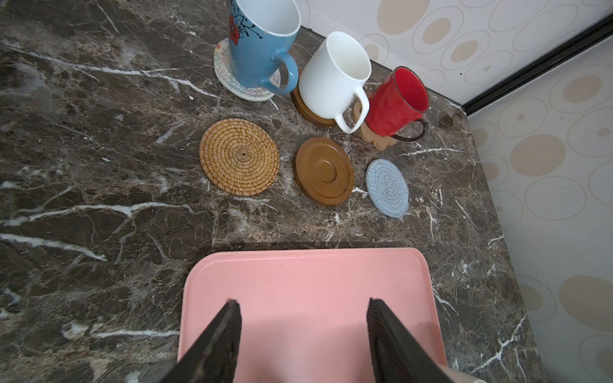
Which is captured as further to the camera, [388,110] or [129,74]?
[388,110]

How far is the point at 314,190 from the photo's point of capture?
32.4 centimetres

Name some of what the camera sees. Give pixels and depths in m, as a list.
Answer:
- brown disc coaster (303,109): 0.358 m
- grey-white woven round coaster (221,70): 0.315 m
- brown paw-shaped coaster (376,139): 0.428 m

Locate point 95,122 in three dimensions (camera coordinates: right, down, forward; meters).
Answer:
(-0.228, -0.071, 0.234)

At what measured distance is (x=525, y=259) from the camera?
571 mm

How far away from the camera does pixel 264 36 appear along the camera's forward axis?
0.781 ft

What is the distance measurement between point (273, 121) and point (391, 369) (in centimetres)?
32.0

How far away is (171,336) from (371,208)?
1.044 feet

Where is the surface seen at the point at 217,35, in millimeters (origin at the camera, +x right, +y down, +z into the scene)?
(-135, -230, 337)

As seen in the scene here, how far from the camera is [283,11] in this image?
0.911ft

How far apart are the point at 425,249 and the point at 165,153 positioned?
45.2 centimetres

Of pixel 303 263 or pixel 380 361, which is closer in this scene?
pixel 380 361

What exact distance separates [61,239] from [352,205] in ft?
1.14

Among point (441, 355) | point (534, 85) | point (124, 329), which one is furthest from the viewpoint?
point (534, 85)

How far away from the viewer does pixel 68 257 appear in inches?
7.72

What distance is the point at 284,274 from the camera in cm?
27.6

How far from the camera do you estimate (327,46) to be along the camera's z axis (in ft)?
0.97

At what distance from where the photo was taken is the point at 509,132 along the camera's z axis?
62.9cm
